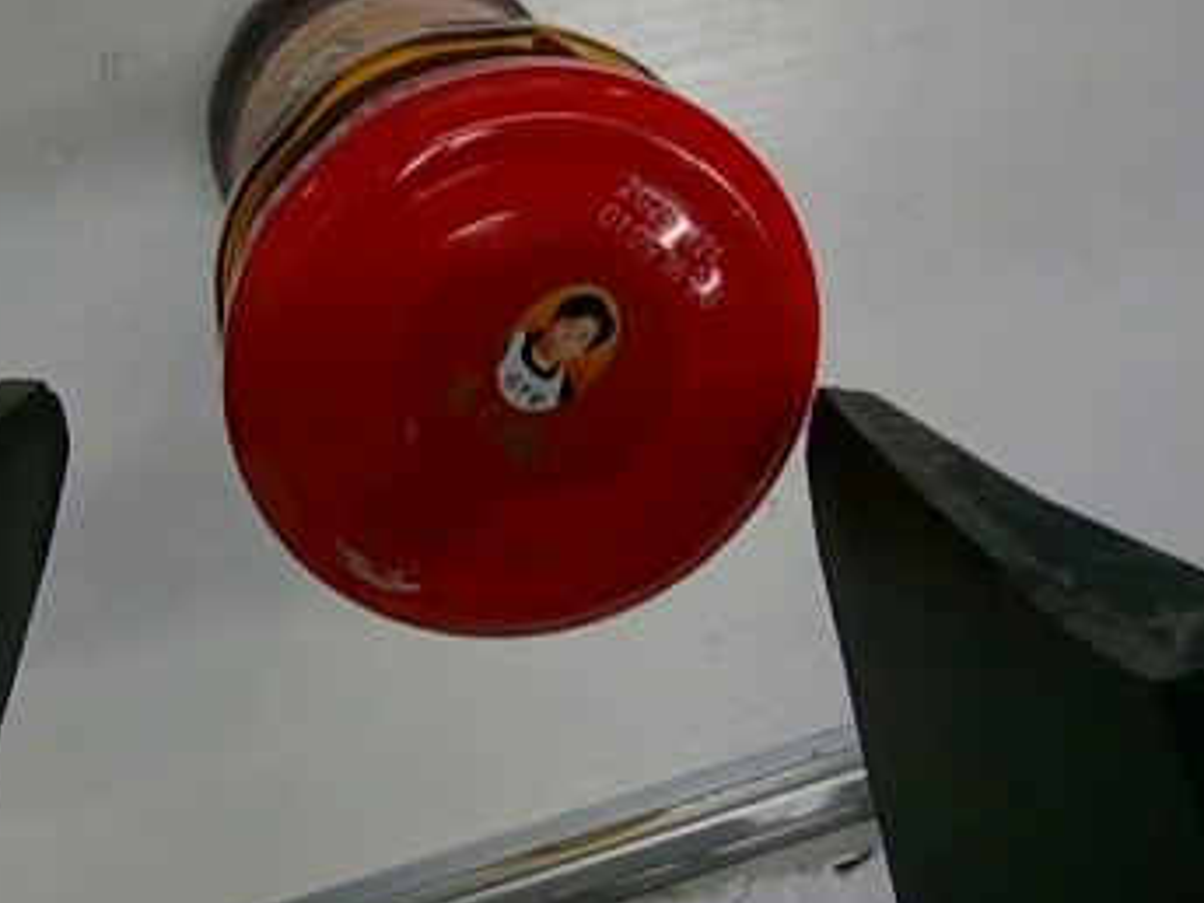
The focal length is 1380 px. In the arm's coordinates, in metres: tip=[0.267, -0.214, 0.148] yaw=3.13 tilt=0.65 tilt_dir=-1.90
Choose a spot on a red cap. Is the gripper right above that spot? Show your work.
Red cap: at (523, 341)
Going straight down, the gripper lands at: (428, 416)
Gap right in the picture ≈ 0.009 m
Gap up in the picture ≈ 0.010 m
Picture right, in the arm's axes = (cos(yaw), sin(yaw)) = (cos(3.13), sin(3.13)) = (-1.000, 0.012)
Picture up, in the arm's axes = (-sin(yaw), cos(yaw)) = (-0.012, -1.000)
Move = gap right × picture right + gap up × picture up = 0.009 × (-1.000, 0.012) + 0.010 × (-0.012, -1.000) = (-0.009, -0.010) m
Target = tip + move = (0.267, -0.214) + (-0.009, -0.010) = (0.258, -0.224) m
Distance to move = √((-0.009)² + (-0.010)²) = 0.013 m
Lined up (within 0.02 m)? 0.013 < 0.02, so yes
